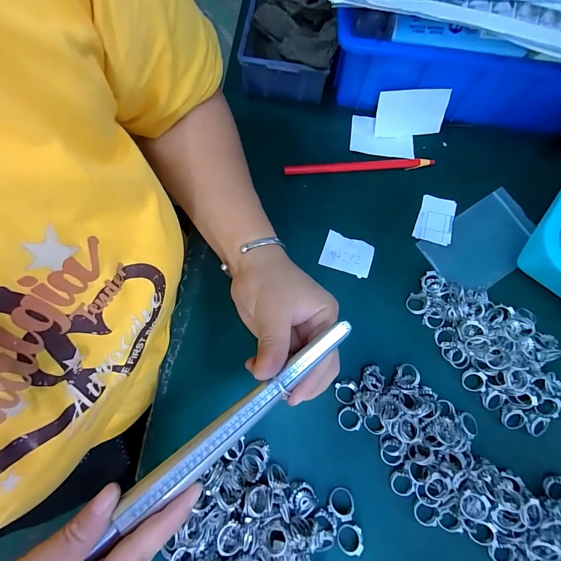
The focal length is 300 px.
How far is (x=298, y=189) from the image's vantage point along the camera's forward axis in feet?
1.11

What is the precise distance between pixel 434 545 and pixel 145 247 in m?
0.34

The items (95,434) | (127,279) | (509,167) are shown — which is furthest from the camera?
(509,167)

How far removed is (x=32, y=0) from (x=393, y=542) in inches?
16.24

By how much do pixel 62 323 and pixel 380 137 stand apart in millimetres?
354

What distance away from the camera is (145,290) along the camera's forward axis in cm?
19.5

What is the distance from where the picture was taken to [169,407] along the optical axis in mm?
295

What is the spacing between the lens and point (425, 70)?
301mm

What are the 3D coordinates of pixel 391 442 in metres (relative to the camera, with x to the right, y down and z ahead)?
(0.103, 0.149, 0.280)

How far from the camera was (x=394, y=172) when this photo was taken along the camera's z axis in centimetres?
34.4

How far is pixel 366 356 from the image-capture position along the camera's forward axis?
30.2cm

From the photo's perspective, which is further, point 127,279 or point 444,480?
point 444,480

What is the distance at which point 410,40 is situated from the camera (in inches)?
11.00

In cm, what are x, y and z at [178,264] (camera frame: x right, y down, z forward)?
(-7.4, -1.2, 22.2)

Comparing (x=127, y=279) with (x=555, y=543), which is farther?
(x=555, y=543)

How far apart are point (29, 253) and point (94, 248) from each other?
2.9cm

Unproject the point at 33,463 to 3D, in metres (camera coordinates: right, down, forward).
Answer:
(-0.142, 0.105, 0.175)

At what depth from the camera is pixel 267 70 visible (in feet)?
1.03

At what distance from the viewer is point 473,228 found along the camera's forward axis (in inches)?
13.10

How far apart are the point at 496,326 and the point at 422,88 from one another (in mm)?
253

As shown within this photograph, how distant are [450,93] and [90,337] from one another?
0.40m

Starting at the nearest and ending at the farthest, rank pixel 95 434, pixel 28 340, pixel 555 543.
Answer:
pixel 28 340 → pixel 95 434 → pixel 555 543

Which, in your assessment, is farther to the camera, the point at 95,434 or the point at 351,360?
the point at 351,360
